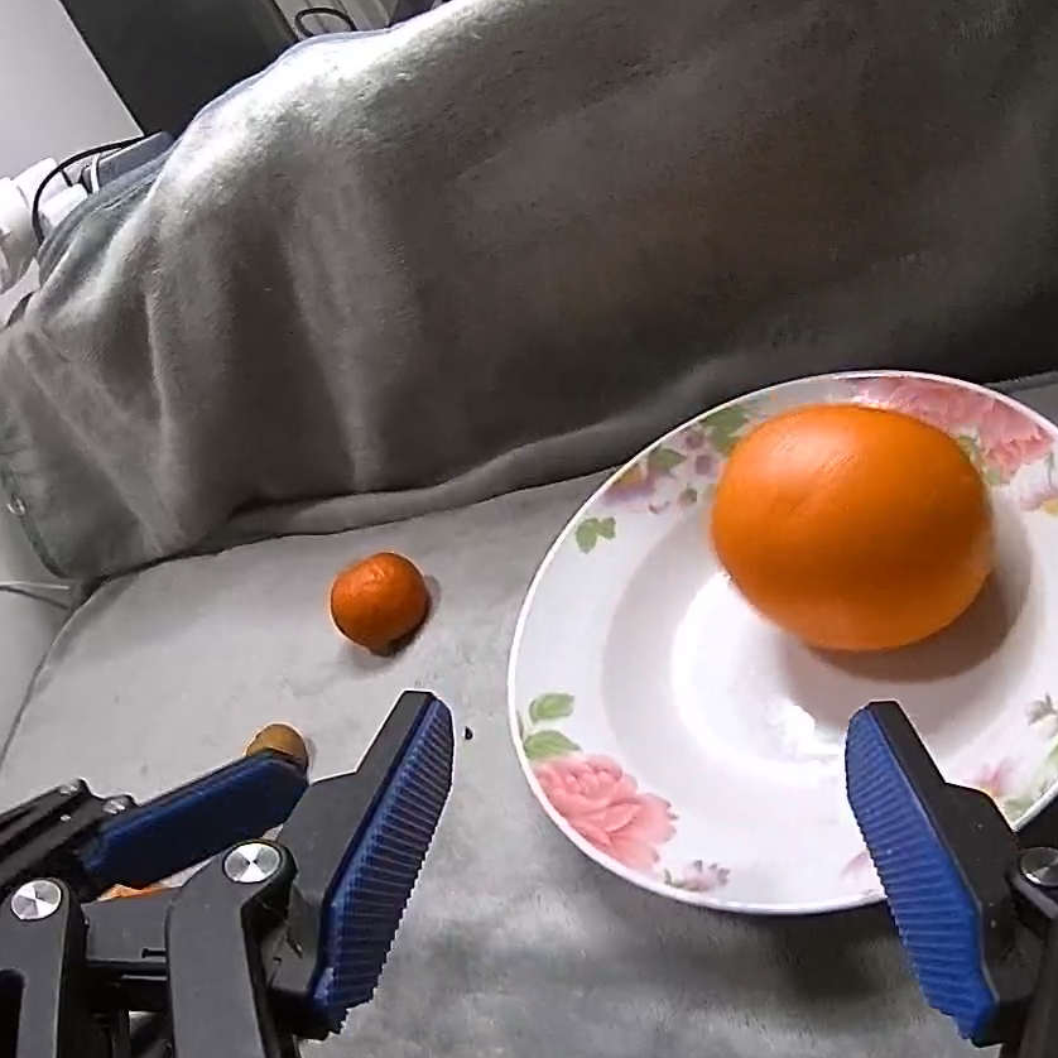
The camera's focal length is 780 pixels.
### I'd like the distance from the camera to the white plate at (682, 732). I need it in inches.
About 9 in.

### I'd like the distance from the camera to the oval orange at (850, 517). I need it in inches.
About 7 in.

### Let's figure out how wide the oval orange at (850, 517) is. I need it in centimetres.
About 7 cm.

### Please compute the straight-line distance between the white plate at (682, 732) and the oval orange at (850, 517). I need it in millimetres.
About 82 mm.

